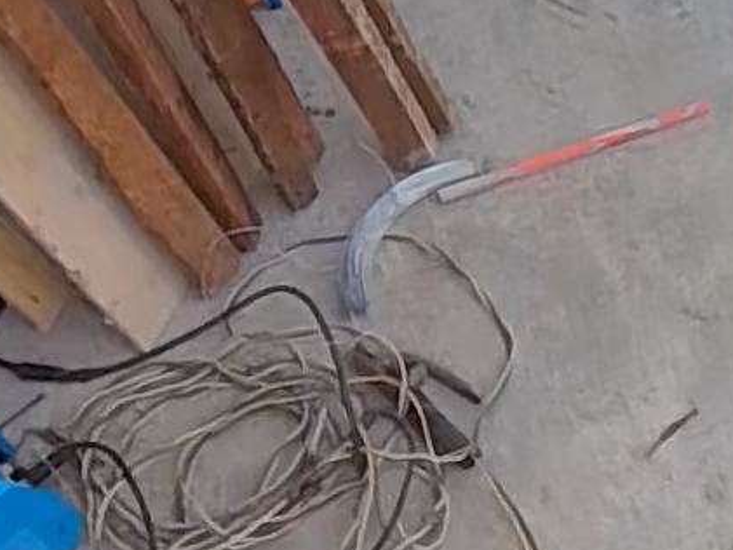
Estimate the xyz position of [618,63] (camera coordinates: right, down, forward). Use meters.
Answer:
(0.427, -0.355, 1.774)

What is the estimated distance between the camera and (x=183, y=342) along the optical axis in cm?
152.5

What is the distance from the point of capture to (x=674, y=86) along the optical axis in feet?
5.66

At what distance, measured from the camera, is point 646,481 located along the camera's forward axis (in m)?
1.34

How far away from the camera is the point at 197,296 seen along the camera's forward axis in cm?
154.8

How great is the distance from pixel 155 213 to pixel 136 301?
0.402 feet

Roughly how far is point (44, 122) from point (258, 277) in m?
0.40

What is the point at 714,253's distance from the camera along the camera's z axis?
60.16 inches

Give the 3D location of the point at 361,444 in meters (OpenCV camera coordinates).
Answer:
(-0.003, 0.213, 1.358)

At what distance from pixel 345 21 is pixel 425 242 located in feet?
1.12

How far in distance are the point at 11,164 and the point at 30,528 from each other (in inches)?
16.49

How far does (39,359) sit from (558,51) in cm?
95.3

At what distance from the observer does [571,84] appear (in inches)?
69.27

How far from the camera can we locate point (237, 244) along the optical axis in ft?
5.14

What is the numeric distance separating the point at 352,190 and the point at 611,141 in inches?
16.53

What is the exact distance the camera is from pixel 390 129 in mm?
1620

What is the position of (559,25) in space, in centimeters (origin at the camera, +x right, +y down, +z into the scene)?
(33.7, -43.0, 183.2)

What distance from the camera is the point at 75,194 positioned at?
54.46 inches
